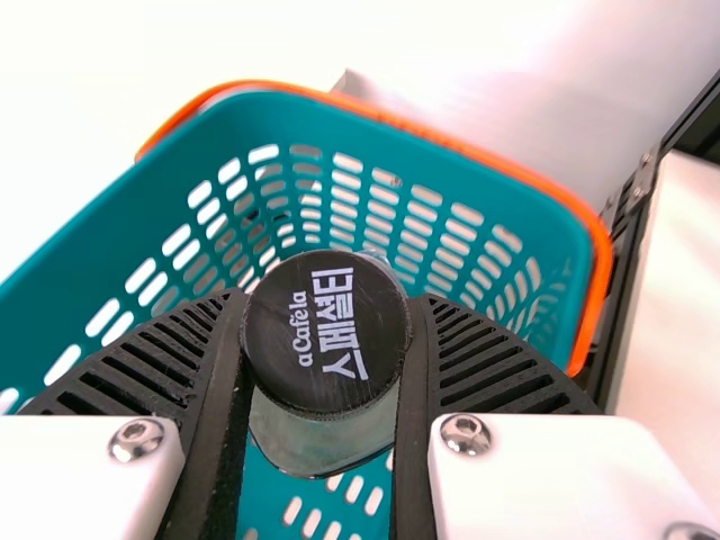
Q: Checking: how far is the surface at column 663, row 133 from my camera right now?
A: ~51.6 centimetres
Q: Determine the distance from the surface at column 675, row 82 to the surface at column 663, row 133.
A: ~6.4 centimetres
Q: Distance of the surface at column 413, row 507 relative to the surface at column 375, row 79?
A: ~65.6 centimetres
Q: Estimate the distance between the camera and the surface at column 375, row 79.
A: ~64.4 centimetres
Q: Range to the surface at column 662, row 93?
A: ~48.4 centimetres
Q: From this vantage point, how far off is the surface at column 263, row 254?
A: ~40.8 centimetres
Q: What is the depth value of the surface at column 413, row 507?
A: ~6.4 centimetres
Q: Let me know the depth of the surface at column 675, row 82.
A: ~47.0 centimetres
